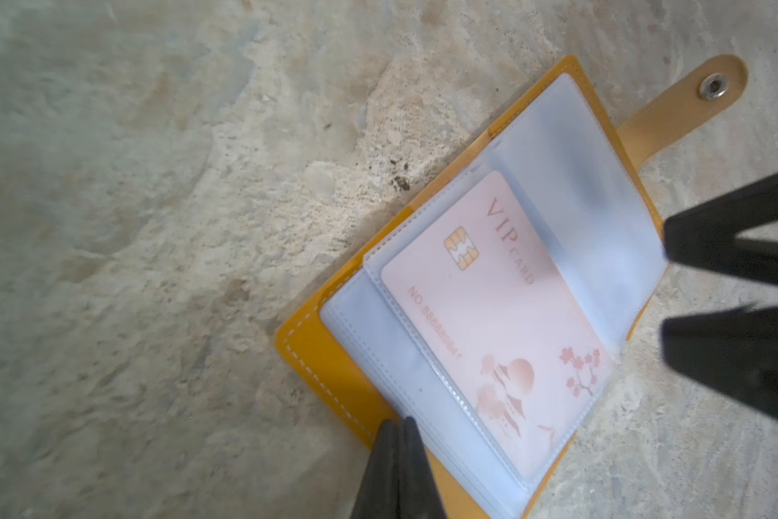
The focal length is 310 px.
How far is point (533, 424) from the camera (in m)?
0.113
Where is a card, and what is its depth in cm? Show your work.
Position in the image: (480, 290)
Endpoints: (437, 220), (575, 423)
Size in pixels = √((575 - 437)² + (423 - 220)²) = 245 px
True size ≈ 9.2 cm
Depth = focal length · true size / size in pixels = 310 · 9.2 / 245 = 11.6 cm
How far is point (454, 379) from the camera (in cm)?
10.2
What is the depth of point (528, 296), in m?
0.115
